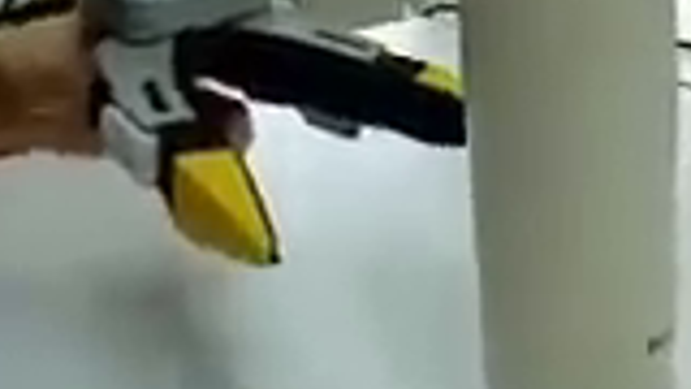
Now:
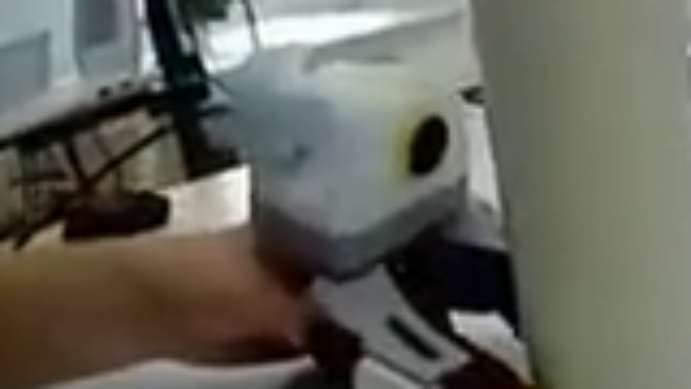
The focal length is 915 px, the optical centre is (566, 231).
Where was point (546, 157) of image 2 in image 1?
[518, 148]
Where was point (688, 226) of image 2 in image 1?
[653, 222]
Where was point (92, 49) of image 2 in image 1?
out of view
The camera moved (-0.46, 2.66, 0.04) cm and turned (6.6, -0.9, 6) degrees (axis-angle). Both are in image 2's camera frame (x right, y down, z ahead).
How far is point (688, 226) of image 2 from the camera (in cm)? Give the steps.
Same point in image 1: (653, 222)
Lens distortion: small
With the camera's turn undone = (653, 222) rotated by (-6.6, 0.9, -6) degrees = (672, 318)
Disparity in y = 318 − 226 = 92 px
Pixels from centre = 318 − 231 = 87 px
Depth = (focal length × move down − pixels from centre × move ahead) / disparity = (915 × 2.66 − 87 × 0.04) / 92 = (2433.9 − 3.48) / 92 = 2430.42 / 92 = 26.4 cm
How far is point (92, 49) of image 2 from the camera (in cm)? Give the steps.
Same point in image 1: out of view, so can't triangulate
Estimated depth ≈ 96.6 cm
